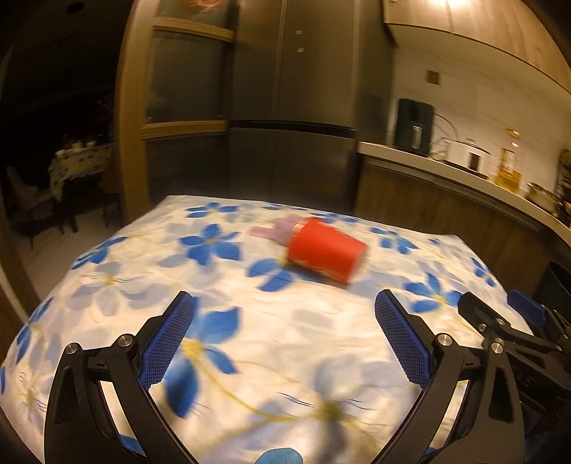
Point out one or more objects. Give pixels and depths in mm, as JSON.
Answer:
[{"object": "tall grey steel fridge", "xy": [293, 107], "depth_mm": 840}, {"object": "desk", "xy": [107, 314], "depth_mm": 154}]

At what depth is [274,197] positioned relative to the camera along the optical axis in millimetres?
1070

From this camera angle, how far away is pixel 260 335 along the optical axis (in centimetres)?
18.2

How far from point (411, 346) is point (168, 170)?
121.9 centimetres

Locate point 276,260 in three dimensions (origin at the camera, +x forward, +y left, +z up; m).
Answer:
(0.293, 0.011, -0.036)

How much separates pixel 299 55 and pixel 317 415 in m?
1.073

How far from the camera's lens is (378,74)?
0.817 meters

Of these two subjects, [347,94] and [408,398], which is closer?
[408,398]

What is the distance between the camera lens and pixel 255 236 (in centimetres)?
34.4

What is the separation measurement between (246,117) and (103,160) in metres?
1.546

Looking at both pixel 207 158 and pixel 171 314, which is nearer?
pixel 171 314

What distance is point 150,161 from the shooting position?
35.54 inches

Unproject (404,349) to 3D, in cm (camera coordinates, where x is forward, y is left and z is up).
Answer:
(7.4, -5.1, -4.9)

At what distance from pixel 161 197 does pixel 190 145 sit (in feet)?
1.072

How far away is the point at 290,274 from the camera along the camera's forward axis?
0.884ft

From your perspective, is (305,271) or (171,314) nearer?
(171,314)

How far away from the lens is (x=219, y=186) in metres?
1.328

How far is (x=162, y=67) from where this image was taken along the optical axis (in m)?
0.736
